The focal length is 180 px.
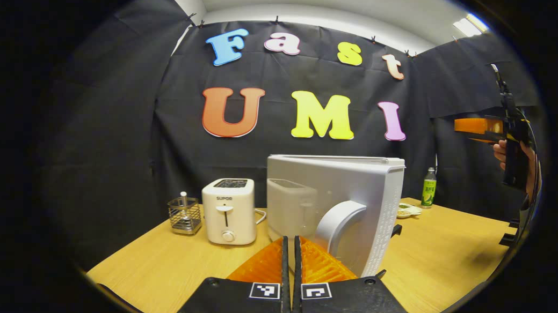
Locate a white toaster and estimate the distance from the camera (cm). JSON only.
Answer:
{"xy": [229, 210], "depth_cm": 34.1}

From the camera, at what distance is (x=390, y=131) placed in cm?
85.2

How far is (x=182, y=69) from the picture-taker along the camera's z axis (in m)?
0.747

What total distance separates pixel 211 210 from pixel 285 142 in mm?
541

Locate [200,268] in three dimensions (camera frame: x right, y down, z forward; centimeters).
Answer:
(-16.3, 24.2, 24.0)

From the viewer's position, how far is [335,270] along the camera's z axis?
7.9cm

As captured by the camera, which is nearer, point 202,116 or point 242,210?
point 242,210

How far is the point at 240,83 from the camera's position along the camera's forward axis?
80.6cm

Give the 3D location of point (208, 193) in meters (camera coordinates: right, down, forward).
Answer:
(-0.162, 0.093, 0.361)

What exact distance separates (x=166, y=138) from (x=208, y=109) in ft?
0.882

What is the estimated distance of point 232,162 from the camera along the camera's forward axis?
0.767 metres

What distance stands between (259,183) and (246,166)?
4.15 inches

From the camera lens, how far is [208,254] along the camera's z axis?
29.7 cm

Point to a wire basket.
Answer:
[185, 215]

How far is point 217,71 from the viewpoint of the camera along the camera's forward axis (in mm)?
787

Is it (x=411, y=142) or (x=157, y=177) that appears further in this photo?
(x=411, y=142)

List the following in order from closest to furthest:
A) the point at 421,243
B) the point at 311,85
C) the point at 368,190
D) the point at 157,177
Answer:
the point at 368,190 < the point at 421,243 < the point at 157,177 < the point at 311,85

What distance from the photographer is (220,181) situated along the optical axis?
0.487 meters

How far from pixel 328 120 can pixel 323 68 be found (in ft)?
1.258
